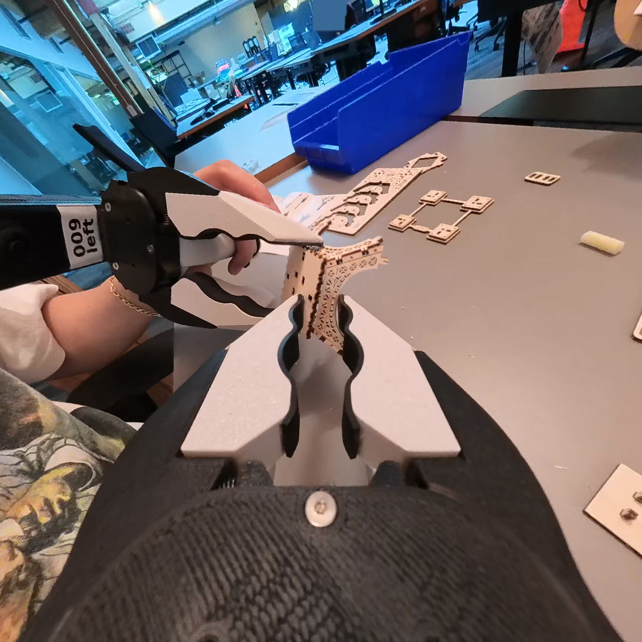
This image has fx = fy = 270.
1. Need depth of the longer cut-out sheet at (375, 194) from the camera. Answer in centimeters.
about 41.2 centimeters
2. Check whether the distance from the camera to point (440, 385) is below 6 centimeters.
no
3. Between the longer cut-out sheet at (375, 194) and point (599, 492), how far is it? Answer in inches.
about 15.7 inches
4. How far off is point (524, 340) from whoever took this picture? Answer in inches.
about 7.6 inches
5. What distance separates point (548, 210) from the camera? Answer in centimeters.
about 26.7 centimeters
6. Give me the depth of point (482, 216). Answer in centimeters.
about 29.6 centimeters
